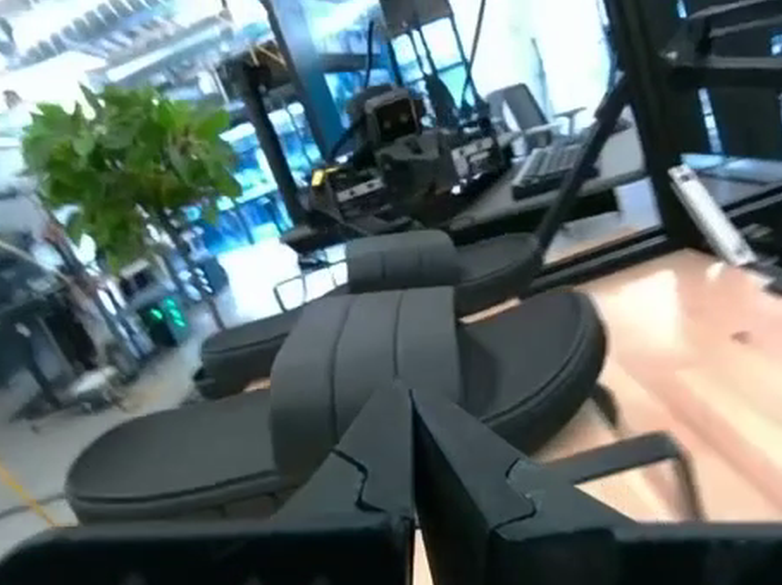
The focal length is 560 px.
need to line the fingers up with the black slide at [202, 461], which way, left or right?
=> Left
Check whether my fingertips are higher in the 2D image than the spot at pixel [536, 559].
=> Yes
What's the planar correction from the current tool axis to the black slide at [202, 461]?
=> 0.078 m left / 0.090 m down
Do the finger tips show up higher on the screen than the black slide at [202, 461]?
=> Yes
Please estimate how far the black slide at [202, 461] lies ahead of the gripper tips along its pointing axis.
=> Approximately 0.106 m
